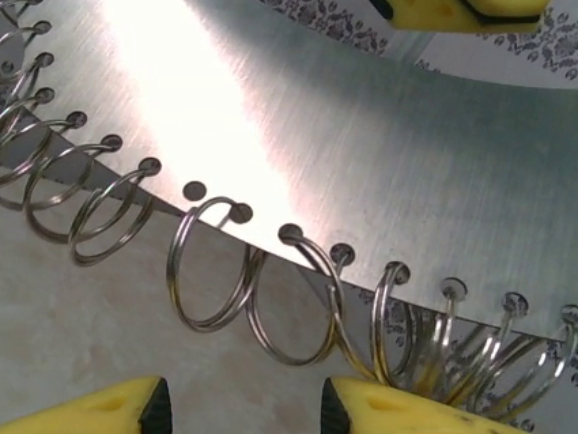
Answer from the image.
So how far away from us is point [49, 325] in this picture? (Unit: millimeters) approx. 452 mm
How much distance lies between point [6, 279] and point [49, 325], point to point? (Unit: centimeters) approx. 6.3 cm
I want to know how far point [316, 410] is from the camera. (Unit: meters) approx. 0.585 m
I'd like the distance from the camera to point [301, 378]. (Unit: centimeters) approx. 61.9 cm
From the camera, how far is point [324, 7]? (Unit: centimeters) approx. 76.4 cm
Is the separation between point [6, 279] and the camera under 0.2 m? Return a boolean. false
